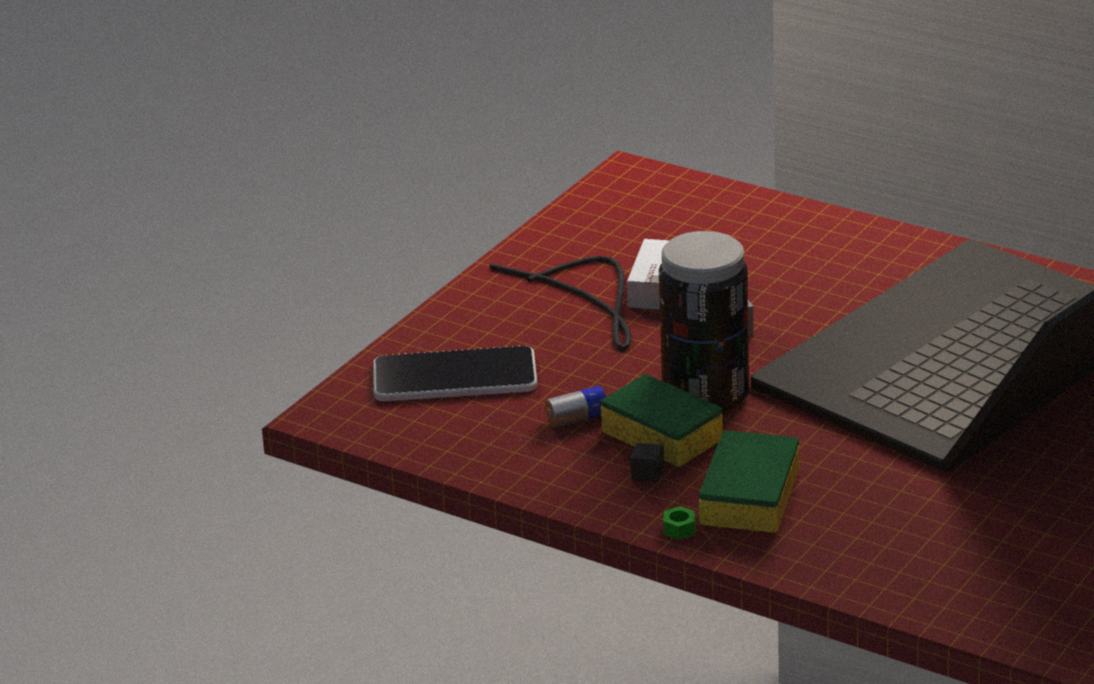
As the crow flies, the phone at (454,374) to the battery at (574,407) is fourteen centimetres.
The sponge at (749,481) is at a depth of two hundred sixty centimetres.
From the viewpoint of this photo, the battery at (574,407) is two hundred seventy-three centimetres away.
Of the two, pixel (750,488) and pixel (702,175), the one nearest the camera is pixel (750,488).
